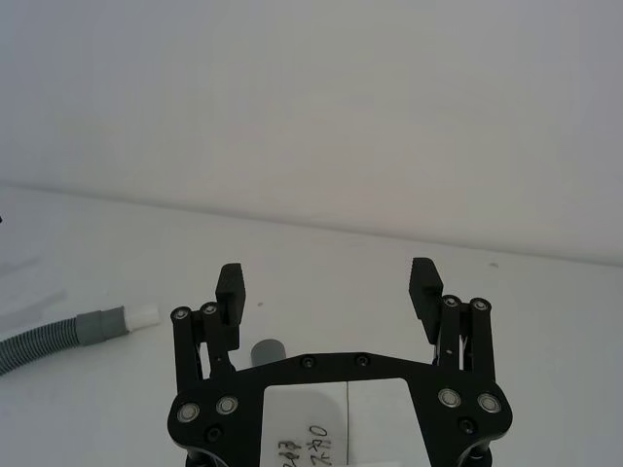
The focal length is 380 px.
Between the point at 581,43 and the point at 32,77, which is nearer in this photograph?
the point at 581,43

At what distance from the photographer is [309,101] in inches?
15.30

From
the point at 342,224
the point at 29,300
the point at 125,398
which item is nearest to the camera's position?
the point at 125,398

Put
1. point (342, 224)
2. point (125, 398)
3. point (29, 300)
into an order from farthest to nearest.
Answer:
point (342, 224)
point (29, 300)
point (125, 398)

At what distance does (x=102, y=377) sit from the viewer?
294 mm

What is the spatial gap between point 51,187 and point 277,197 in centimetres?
32.8

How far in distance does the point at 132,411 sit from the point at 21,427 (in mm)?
77

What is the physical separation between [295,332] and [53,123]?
1.345ft

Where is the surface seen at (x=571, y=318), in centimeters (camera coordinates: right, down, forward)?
(22.1, 7.1, 32.0)

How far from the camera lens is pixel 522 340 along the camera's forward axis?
0.31 meters

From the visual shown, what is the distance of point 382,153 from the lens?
16.02 inches

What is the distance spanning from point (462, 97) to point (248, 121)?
219 millimetres

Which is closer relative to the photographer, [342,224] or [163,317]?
[163,317]

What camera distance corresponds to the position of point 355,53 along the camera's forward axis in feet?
1.15

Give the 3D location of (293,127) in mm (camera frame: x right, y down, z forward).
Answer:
(-17, -114, 412)

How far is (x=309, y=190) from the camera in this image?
45.5cm

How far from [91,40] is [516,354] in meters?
0.51

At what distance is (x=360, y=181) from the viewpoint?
0.43 m

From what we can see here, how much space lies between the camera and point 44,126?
1.575 feet

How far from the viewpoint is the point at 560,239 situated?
41.8cm

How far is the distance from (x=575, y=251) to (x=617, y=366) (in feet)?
0.56

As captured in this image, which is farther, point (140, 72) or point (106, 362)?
point (140, 72)

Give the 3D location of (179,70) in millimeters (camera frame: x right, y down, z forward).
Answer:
(-137, -173, 402)
